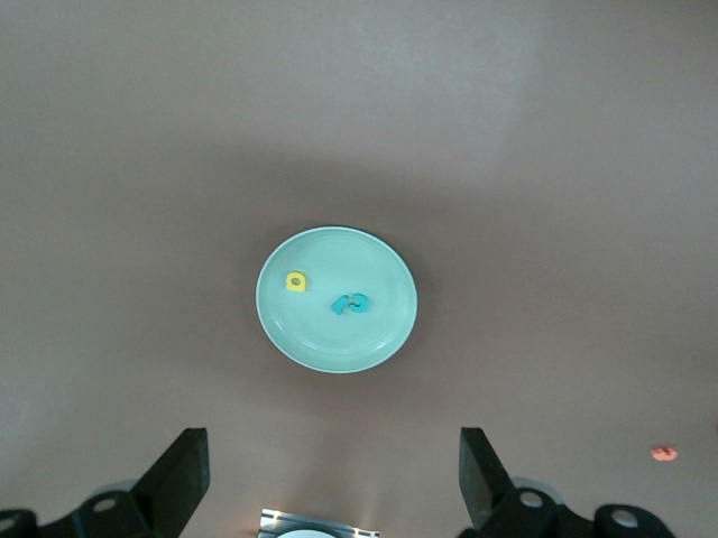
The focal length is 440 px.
A string stretched from the spot at x=15, y=215 to the spot at x=157, y=471 would measure 22.6 in.
From the viewpoint of this photo, the spot at x=157, y=471 is 4.7 in away.
The distance from the camera to the spot at x=291, y=30 comes out to 17.8 in.
Seen from the camera, the spot at x=448, y=344 lies at a depth of 22.7 in.
The spot at x=301, y=81 sits 18.4 in from the camera.
The z-distance from the camera to the spot at x=263, y=103 is 18.8 in.
The distance between the lens and the spot at x=125, y=388 is 24.5 in.
